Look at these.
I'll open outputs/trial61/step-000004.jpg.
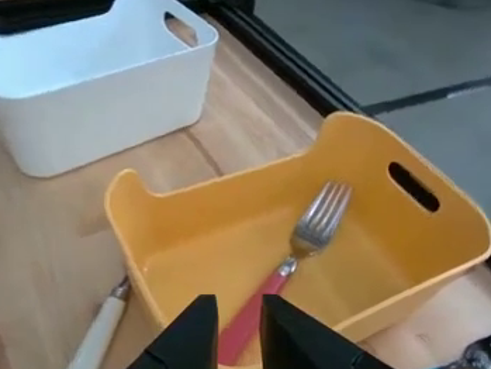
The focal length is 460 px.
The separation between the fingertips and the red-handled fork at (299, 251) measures 23.2 cm.
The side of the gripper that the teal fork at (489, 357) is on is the right.
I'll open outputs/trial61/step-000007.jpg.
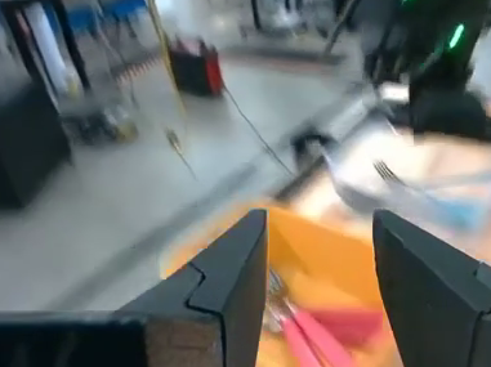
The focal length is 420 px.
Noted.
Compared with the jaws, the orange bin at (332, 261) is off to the right.
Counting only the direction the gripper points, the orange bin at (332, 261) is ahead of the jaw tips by 26.4 cm.
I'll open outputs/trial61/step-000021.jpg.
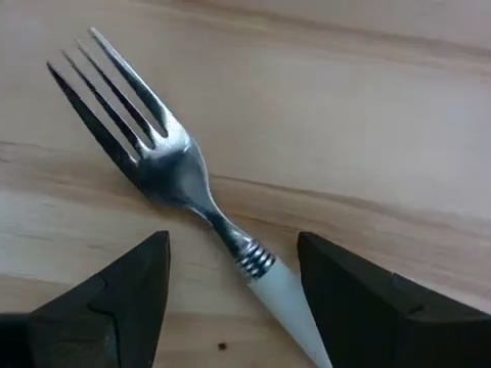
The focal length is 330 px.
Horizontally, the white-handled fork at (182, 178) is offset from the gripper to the left.
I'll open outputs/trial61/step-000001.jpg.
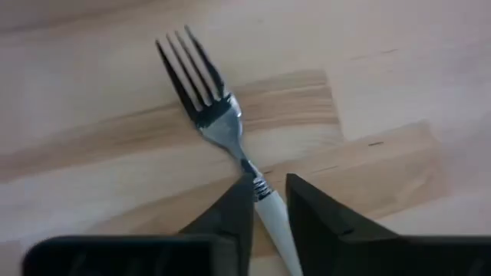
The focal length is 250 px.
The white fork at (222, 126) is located 3.5 cm from the end effector's fingertips.
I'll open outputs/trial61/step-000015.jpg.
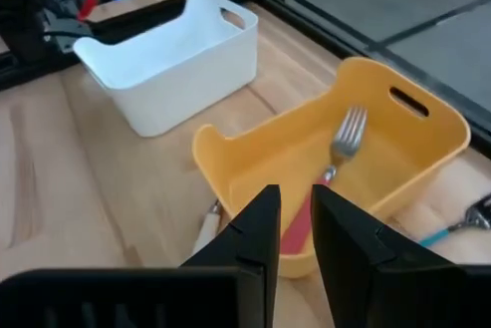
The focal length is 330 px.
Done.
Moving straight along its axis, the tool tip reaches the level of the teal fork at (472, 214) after 15.1 cm.
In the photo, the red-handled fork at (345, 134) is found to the right of the gripper.
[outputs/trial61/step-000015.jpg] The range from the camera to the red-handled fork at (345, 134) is 34.1 cm.
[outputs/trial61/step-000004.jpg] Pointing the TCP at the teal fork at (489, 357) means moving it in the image down.
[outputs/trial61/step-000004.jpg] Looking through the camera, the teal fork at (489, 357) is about 28.9 cm away.
